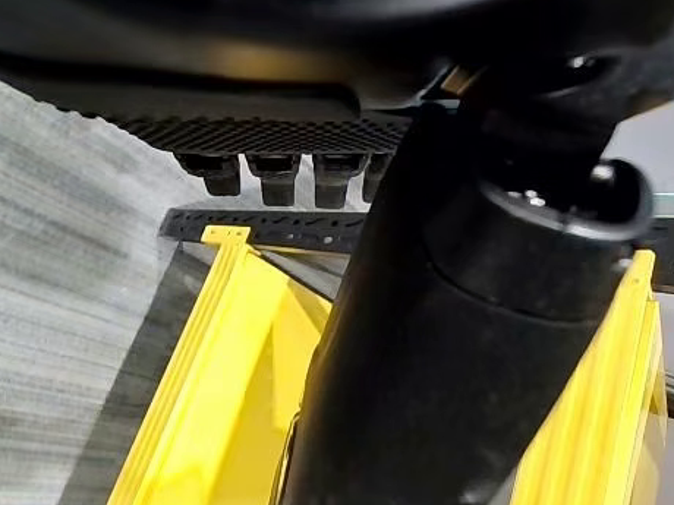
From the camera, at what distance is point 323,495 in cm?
8.3

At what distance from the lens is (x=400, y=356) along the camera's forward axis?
0.069m

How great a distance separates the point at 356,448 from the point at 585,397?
0.842 feet

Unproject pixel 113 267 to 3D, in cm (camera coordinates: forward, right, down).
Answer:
(60.0, -30.8, 2.0)

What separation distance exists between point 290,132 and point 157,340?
0.651 meters

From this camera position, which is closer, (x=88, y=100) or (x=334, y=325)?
(x=88, y=100)

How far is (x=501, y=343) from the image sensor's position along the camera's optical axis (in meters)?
0.065

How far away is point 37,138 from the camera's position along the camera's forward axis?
0.513 metres

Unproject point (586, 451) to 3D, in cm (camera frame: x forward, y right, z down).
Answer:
(27.0, 14.3, 11.4)

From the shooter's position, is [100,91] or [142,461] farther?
[142,461]

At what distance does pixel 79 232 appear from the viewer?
56.2 cm

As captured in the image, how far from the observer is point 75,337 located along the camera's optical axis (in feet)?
1.887

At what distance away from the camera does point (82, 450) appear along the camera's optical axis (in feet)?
1.968

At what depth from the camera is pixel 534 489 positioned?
0.903 feet

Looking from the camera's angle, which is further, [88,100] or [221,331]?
[221,331]

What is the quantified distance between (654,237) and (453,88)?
0.313m

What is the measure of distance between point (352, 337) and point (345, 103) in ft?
0.122

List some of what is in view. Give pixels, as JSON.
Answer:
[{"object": "yellow shelf", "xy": [220, 404]}]
